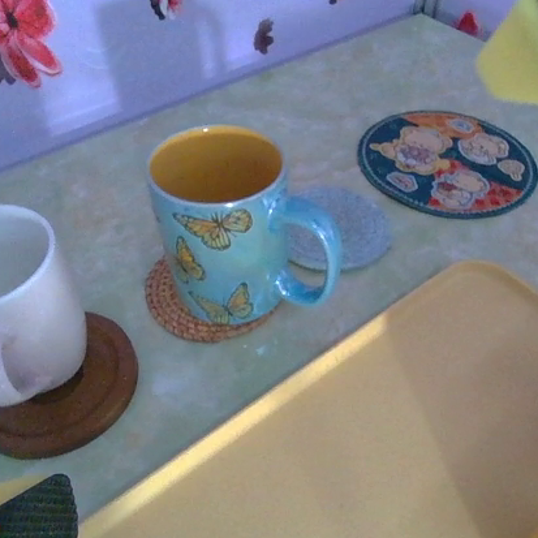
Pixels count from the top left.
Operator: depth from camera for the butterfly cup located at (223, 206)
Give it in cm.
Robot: 28.7 cm or so.
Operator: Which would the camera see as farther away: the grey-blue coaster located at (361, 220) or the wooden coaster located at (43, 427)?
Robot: The grey-blue coaster is more distant.
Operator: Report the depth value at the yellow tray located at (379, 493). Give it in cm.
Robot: Approximately 30.6 cm.
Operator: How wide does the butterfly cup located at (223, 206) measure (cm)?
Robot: Probably around 9.5 cm.
